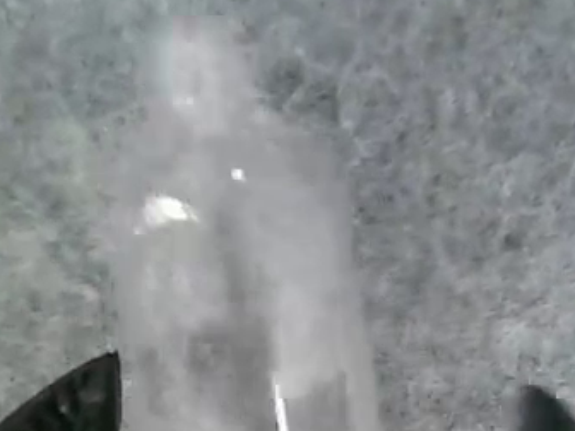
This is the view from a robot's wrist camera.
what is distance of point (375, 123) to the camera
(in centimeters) Estimated at 16.3 centimeters.
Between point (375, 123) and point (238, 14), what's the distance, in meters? approx 0.036 meters
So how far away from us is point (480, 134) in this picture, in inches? Around 6.6 inches.
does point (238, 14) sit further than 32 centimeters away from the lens no
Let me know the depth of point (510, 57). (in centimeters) 16.7 centimeters, roughly.
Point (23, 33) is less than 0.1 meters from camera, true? no
